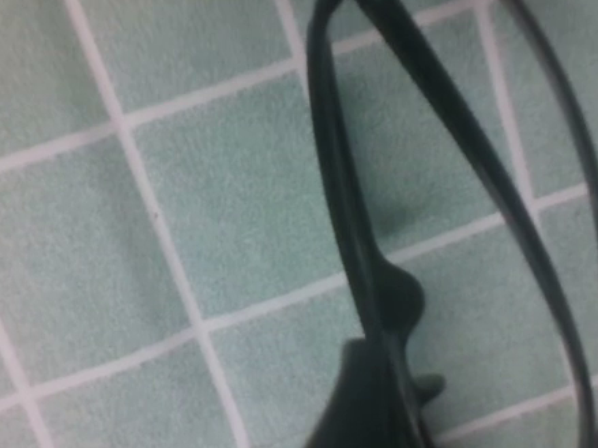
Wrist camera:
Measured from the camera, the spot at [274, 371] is 18.1 cm away.
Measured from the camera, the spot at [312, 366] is 18.3 cm away.
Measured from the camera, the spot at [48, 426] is 17.5 cm away.
